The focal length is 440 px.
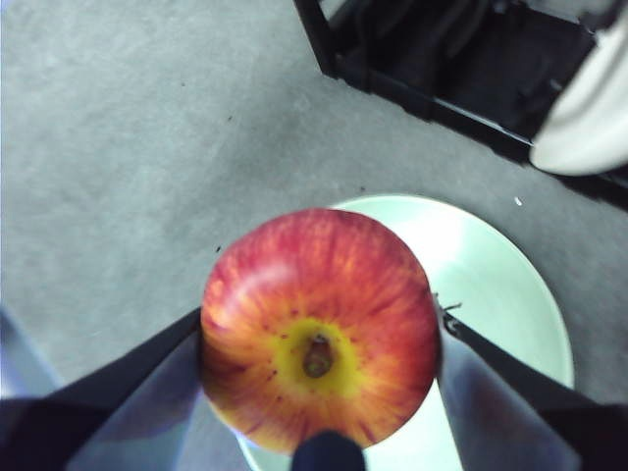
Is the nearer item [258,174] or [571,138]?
[571,138]

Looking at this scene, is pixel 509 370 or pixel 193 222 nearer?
pixel 509 370

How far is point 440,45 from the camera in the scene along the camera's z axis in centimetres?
28.2

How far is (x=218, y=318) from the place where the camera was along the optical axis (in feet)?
0.36

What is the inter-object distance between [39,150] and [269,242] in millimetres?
437

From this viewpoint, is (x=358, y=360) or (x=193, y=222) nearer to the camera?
(x=358, y=360)

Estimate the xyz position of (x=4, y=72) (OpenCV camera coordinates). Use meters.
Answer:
(-0.371, -0.190, 0.515)

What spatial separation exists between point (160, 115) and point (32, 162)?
14.2 cm

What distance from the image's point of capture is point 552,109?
0.28 m

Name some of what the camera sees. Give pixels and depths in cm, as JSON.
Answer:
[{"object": "green plate", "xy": [500, 285], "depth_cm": 27.1}, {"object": "apple", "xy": [319, 339], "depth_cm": 11.2}]

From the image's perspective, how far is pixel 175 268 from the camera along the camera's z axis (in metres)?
0.35

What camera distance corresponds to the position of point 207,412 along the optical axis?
0.30 meters

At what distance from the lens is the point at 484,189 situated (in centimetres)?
30.9

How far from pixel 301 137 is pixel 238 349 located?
0.28 m

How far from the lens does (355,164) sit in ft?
1.13

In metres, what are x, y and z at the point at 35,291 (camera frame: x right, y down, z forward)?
(-0.243, 0.049, 0.377)

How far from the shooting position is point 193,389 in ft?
0.37

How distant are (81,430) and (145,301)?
29.5 cm
